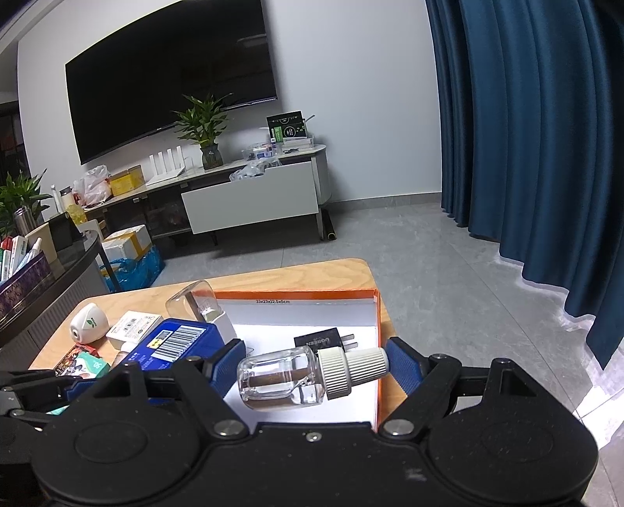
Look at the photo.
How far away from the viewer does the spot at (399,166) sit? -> Approx. 159.3 cm
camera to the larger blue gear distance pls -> No larger blue gear in this image
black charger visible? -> Yes
